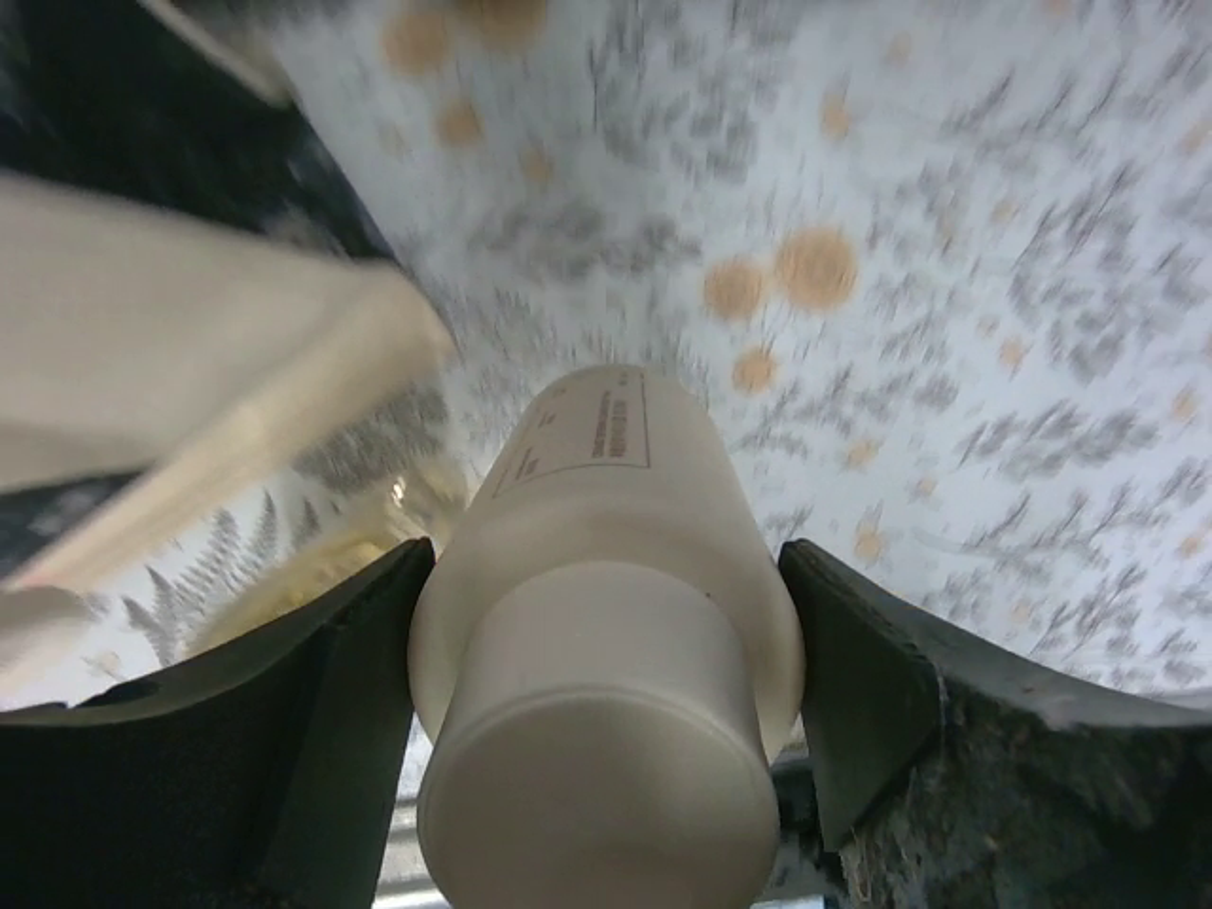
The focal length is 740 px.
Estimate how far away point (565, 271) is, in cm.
33.8
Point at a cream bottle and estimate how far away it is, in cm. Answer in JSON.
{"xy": [608, 648], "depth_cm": 10.1}
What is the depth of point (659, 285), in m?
0.34
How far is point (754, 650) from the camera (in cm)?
12.1
